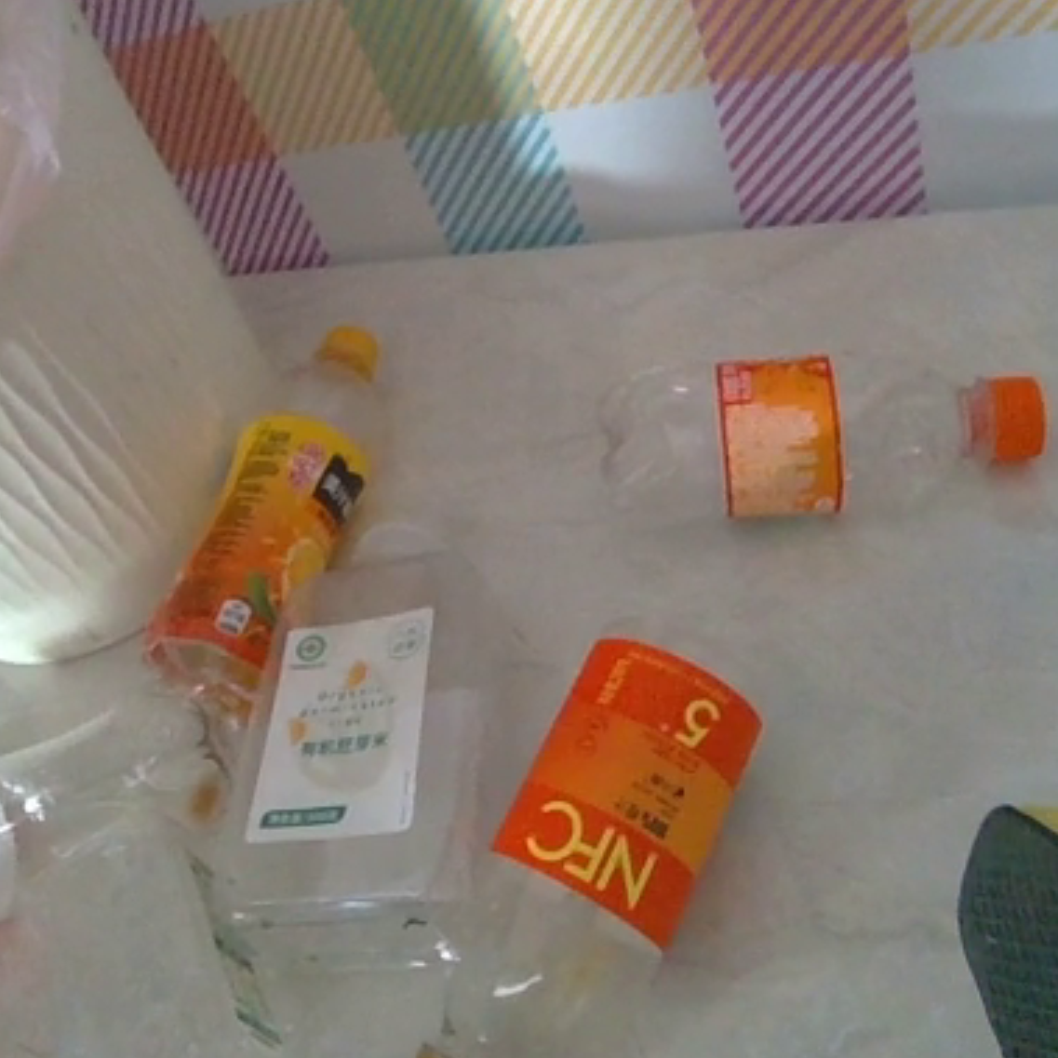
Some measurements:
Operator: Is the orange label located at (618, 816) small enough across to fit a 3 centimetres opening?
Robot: No.
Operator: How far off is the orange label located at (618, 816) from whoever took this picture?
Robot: 31.0 centimetres.
